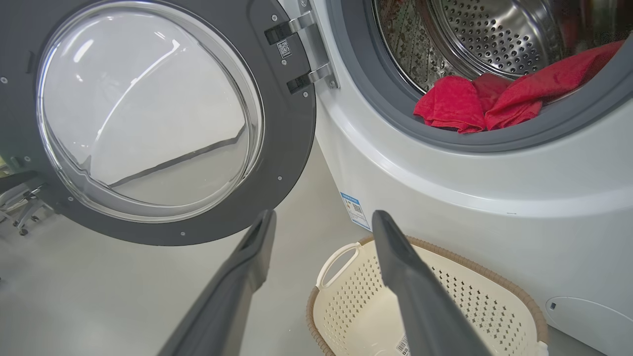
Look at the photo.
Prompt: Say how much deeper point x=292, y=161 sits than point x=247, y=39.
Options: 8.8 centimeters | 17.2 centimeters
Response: 8.8 centimeters

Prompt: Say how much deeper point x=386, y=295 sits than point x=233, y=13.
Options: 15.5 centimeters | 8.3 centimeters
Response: 15.5 centimeters

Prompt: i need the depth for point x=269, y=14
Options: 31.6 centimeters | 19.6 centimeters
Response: 31.6 centimeters

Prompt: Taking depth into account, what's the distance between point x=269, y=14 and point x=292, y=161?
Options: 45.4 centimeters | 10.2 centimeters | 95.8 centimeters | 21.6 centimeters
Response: 21.6 centimeters

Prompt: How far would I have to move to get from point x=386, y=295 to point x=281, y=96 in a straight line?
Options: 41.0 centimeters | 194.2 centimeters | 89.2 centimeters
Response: 41.0 centimeters

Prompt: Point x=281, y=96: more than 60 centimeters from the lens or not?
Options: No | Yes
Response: No

